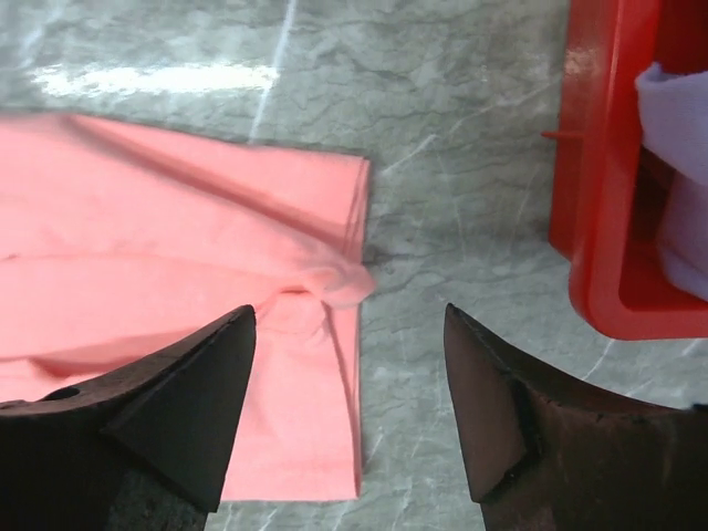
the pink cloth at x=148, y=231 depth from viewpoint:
9.1 in
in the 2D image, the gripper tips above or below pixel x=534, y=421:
above
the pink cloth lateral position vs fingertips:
4.3 in to the left
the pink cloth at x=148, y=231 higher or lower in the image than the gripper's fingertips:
higher
